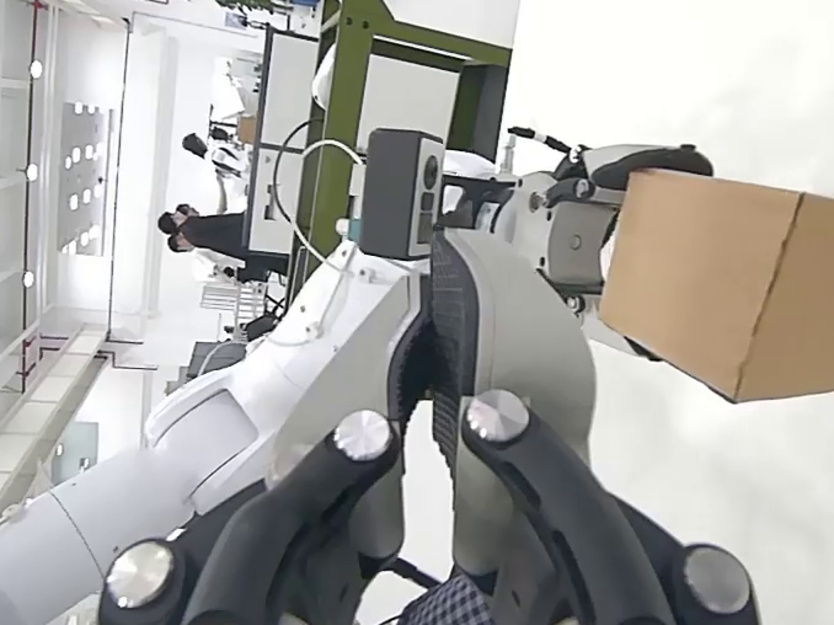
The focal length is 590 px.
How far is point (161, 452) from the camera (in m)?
0.506
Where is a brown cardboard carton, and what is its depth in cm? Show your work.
Pixel: (753, 288)
Endpoints: (723, 394), (771, 189)
Size in pixels = sqrt((771 - 723)^2 + (394 - 189)^2) = 211 px
Real size ≈ 8.0 cm
Distance from the camera = focal length * real size / size in pixels = 590 * 8.0 / 211 = 22.4 cm
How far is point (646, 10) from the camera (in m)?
0.448
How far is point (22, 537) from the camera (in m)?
0.436
